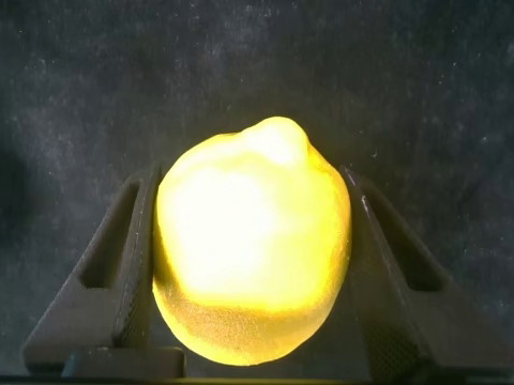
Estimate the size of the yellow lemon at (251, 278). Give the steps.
Physical size ≈ 7.5 cm
Opposite edges: (251, 126), (251, 364)
Apparent size = 364 - 126 = 238 px
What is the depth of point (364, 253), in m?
0.10
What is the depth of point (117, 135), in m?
0.13
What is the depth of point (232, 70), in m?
0.12
